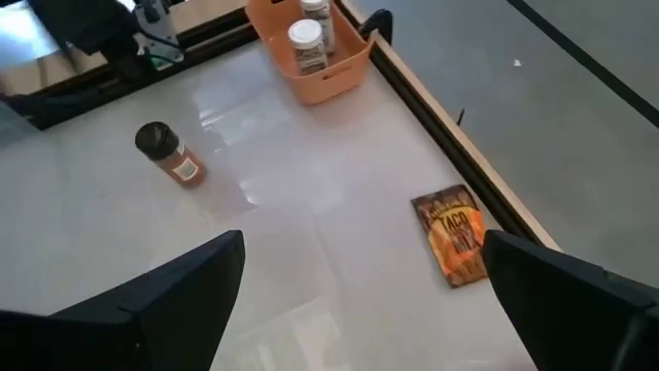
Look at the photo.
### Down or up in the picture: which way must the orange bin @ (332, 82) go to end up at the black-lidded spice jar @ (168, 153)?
down

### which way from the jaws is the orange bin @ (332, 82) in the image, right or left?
left

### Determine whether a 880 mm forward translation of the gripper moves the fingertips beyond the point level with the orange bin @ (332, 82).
yes

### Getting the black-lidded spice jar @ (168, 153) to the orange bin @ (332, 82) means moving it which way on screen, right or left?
right

